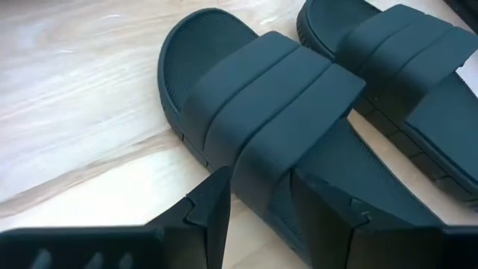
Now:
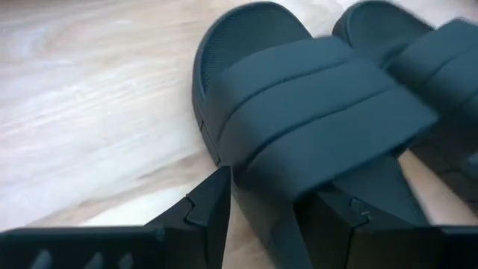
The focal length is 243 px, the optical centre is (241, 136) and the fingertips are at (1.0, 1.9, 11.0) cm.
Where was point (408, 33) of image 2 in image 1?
[360, 19]
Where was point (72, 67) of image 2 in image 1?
[72, 55]
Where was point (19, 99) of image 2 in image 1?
[28, 83]
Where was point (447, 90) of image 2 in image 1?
[384, 63]
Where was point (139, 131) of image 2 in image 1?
[134, 107]
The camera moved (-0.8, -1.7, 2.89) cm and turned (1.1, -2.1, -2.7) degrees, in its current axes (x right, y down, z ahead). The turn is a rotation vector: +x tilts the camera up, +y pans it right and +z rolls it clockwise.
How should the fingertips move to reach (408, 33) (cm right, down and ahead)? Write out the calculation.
Same point in image 1: (360, 19)
Lens distortion: small
With the camera's turn undone = (360, 19) rotated by (-1.1, 2.1, 2.7) degrees = (376, 28)
Disparity in x = 376 - 408 = -32 px
Pixels from centre = 376 - 241 = 135 px
Depth = (focal length × move right - pixels from centre × move ahead) / disparity = (243 × (-0.8) - 135 × 2.89) / (-32) = (-194.4 - 390.15) / (-32) = -584.55 / (-32) = 18.3 cm
Right of the camera ≈ 12.8 cm
Down from the camera ≈ -7.8 cm
From the fingertips = (right, down, depth) - fingertips = (12.8, -7.8, 18.3) - (1.0, 1.9, 11.0) = (11.8, -9.7, 7.3) cm
Is that point where the fingertips would close? no
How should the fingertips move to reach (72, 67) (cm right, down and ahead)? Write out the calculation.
Same point in image 1: (72, 55)
Lens distortion: small
With the camera's turn undone = (72, 55) rotated by (-1.1, 2.1, 2.7) degrees = (90, 55)
Disparity in x = 90 - 72 = 18 px
Pixels from centre = 90 - 241 = -151 px
Depth = (focal length × move right - pixels from centre × move ahead) / disparity = (243 × (-0.8) - (-151) × 2.89) / 18 = (-194.4 - (-436.39)) / 18 = 241.99 / 18 = 13.4 cm
Right of the camera = (x - centre x) × depth / focal length = (72 - 241) × 13.4 / 243 = -9.3 cm
Down from the camera = (y - centre y) × depth / focal length = (67 - 136) × 13.4 / 243 = -3.8 cm
From the fingertips = (right, down, depth) - fingertips = (-9.3, -3.8, 13.4) - (1.0, 1.9, 11.0) = (-10.3, -5.7, 2.4) cm
Is that point where the fingertips would close? no
